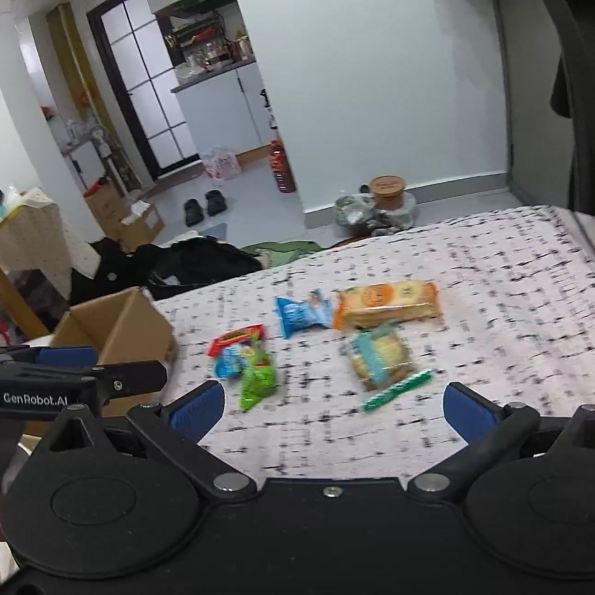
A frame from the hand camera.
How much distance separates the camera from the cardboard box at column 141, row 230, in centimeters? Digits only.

173.2

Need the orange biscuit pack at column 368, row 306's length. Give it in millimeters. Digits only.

100

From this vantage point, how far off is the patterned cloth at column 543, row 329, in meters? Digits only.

0.274

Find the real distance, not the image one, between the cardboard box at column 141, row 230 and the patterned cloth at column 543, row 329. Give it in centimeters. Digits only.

200.5

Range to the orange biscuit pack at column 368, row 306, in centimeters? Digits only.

32.7

